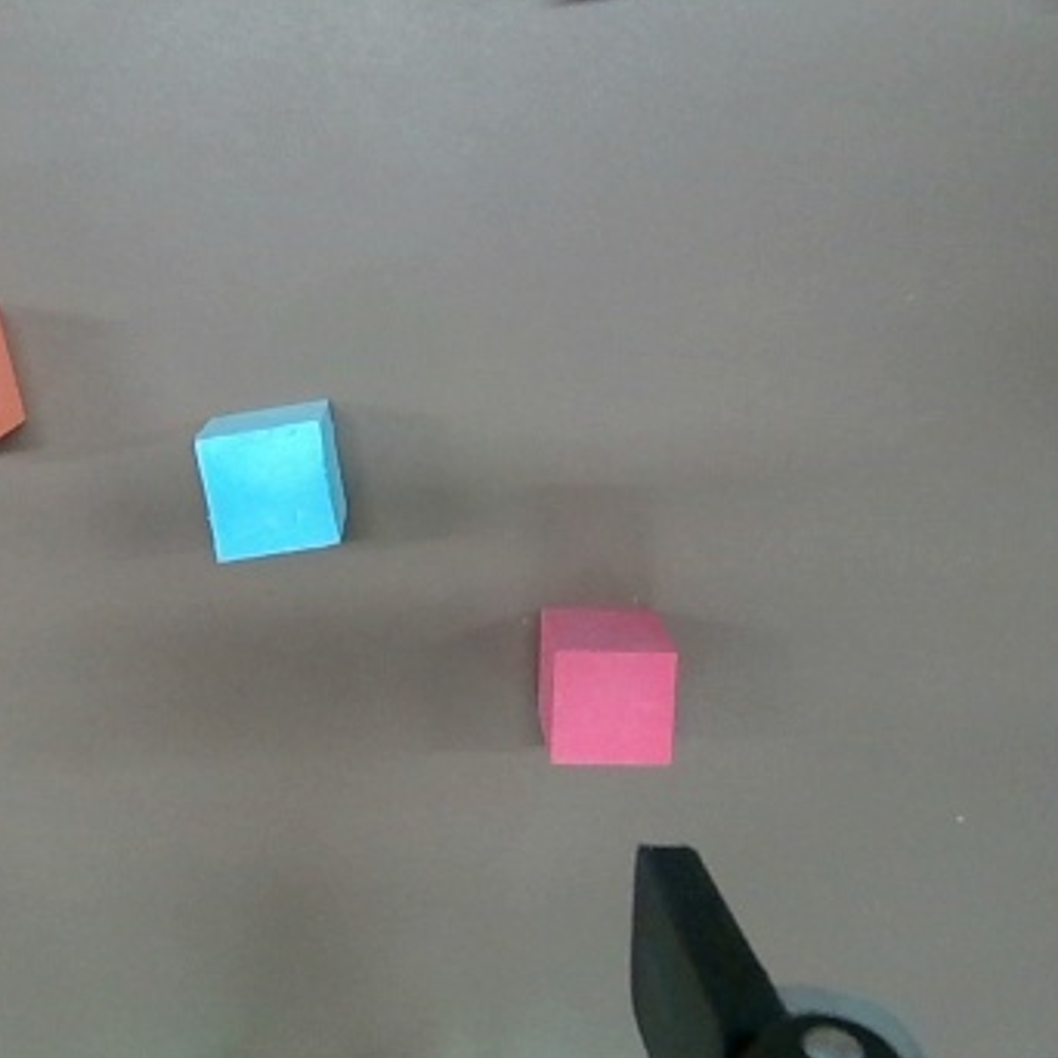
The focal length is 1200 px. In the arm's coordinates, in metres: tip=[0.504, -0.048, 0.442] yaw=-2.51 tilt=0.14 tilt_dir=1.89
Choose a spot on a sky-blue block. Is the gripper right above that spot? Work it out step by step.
Sky-blue block: at (267, 465)
Where the gripper would land: (378, 347)
Gap right in the image ≈ -0.049 m
Gap up in the image ≈ -0.042 m
Image right, in the arm's axes = (cos(yaw), sin(yaw)) = (cos(-2.51), sin(-2.51)) = (-0.807, -0.590)
Image up, in the arm's axes = (-sin(yaw), cos(yaw)) = (0.590, -0.807)
Move = gap right × image right + gap up × image up = -0.049 × (-0.807, -0.590) + (-0.042) × (0.590, -0.807) = (0.015, 0.063) m
Goal = tip + move = (0.504, -0.048) + (0.015, 0.063) = (0.519, 0.015) m
Distance to move = √(0.015² + 0.063²) = 0.065 m
Lined up (within 0.02 m)? 0.065 ≥ 0.02, so no
